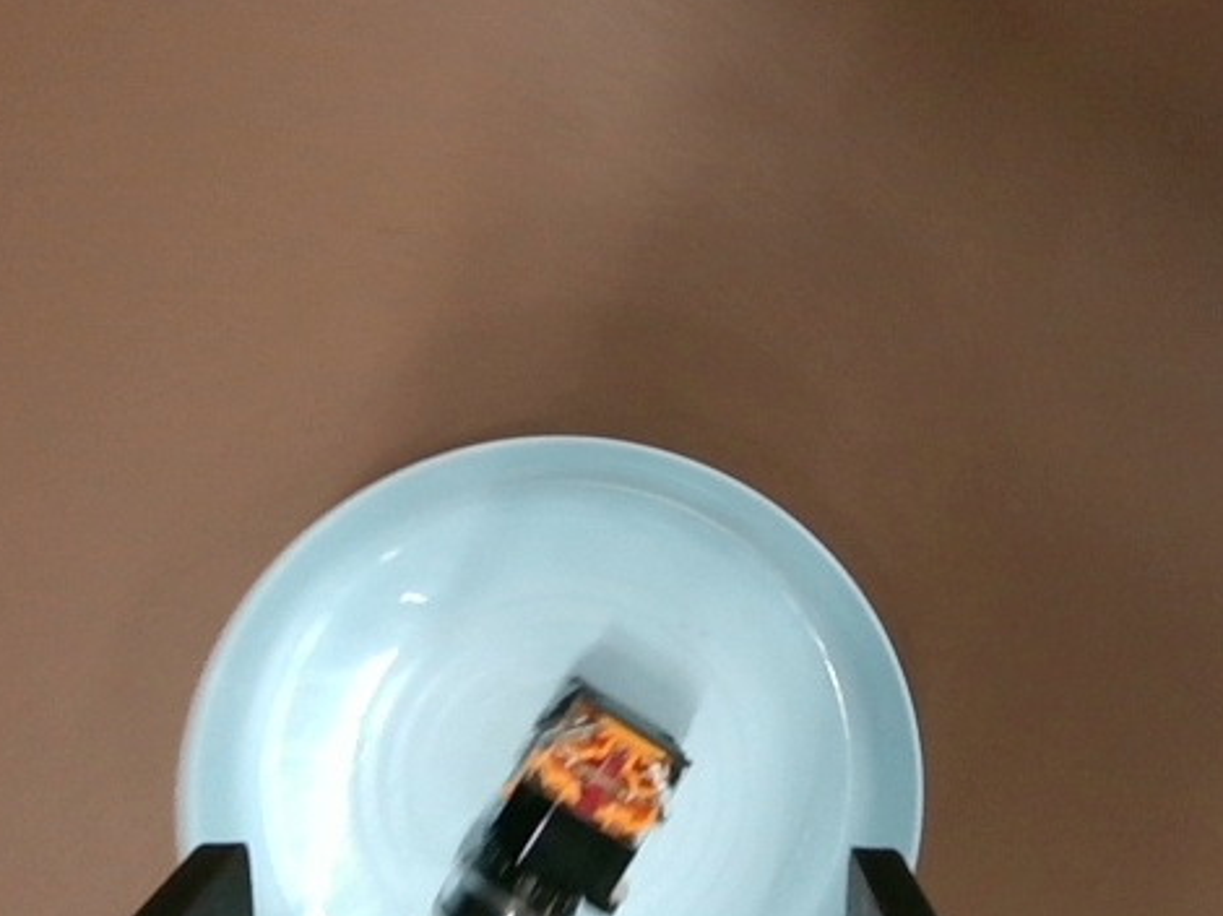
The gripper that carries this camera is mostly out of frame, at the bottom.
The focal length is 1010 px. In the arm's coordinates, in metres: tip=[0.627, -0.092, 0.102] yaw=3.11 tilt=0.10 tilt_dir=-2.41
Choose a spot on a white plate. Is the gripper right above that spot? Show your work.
White plate: at (383, 672)
Going straight down, the gripper lands at: (550, 780)
Offset right in the picture ≈ -0.041 m
Offset up in the picture ≈ 0.023 m
Picture right, in the arm's axes = (cos(yaw), sin(yaw)) = (cos(3.11), sin(3.11)) = (-1.000, 0.032)
Picture up, in the arm's axes = (-sin(yaw), cos(yaw)) = (-0.032, -1.000)
Move = offset right * picture right + offset up * picture up = -0.041 * (-1.000, 0.032) + 0.023 * (-0.032, -1.000) = (0.040, -0.024) m
Goal = tip + move = (0.627, -0.092) + (0.040, -0.024) = (0.667, -0.116) m
Length of the move = sqrt(0.040^2 + (-0.024)^2) = 0.047 m
Lined up (within 0.02 m)? 0.047 >= 0.02, so no
